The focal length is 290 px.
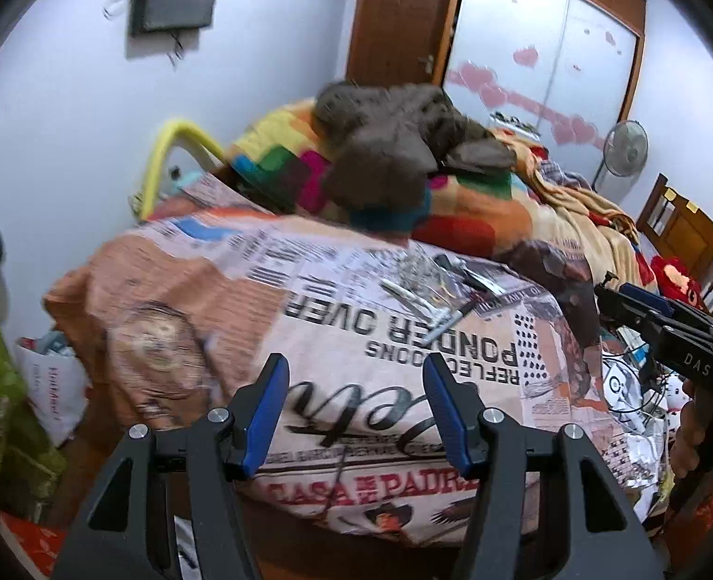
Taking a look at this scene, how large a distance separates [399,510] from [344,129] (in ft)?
2.262

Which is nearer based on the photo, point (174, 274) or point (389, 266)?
point (174, 274)

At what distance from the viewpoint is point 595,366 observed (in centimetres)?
42.4

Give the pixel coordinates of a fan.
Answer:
(625, 149)

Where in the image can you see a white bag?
(51, 383)

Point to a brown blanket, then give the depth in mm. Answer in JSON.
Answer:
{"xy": [393, 139], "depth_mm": 451}

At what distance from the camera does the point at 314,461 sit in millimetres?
279

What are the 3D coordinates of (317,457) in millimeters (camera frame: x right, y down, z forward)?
(-43, 187, 281)

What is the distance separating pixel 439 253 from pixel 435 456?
344mm

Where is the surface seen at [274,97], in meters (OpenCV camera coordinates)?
(-0.557, -1.301, 1.575)

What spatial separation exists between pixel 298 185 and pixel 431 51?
7.871ft

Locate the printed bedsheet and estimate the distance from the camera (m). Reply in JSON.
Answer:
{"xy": [356, 435], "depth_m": 0.284}

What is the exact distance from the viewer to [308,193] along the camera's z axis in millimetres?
650

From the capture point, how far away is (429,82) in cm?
209.1

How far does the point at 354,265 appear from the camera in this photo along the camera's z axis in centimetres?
44.8

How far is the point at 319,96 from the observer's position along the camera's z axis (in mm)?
700

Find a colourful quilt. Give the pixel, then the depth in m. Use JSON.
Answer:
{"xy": [473, 205], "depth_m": 0.552}

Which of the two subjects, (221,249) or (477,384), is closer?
(477,384)

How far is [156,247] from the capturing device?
0.373 m

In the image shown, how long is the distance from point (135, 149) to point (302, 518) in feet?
4.265

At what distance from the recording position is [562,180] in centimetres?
68.0

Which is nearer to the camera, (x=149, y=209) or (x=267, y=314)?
(x=267, y=314)

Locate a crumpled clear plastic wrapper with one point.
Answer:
(421,271)
